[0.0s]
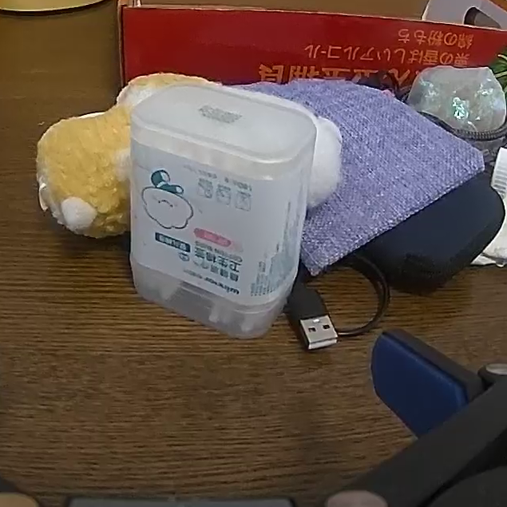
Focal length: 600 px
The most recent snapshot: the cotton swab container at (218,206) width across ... 0.065 metres
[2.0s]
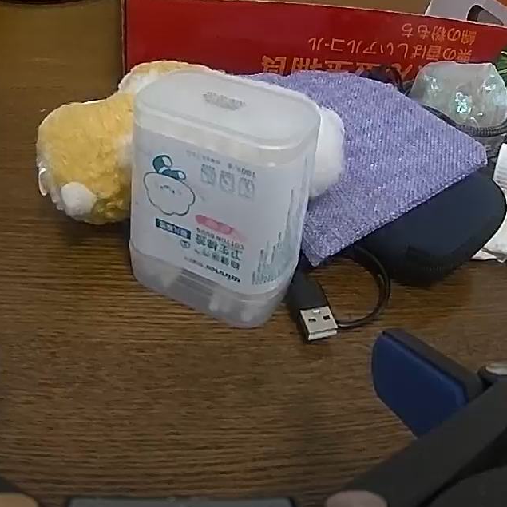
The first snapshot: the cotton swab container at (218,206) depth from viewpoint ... 0.204 metres
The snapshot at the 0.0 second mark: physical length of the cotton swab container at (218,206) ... 0.093 metres
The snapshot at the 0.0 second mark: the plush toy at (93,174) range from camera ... 0.249 metres
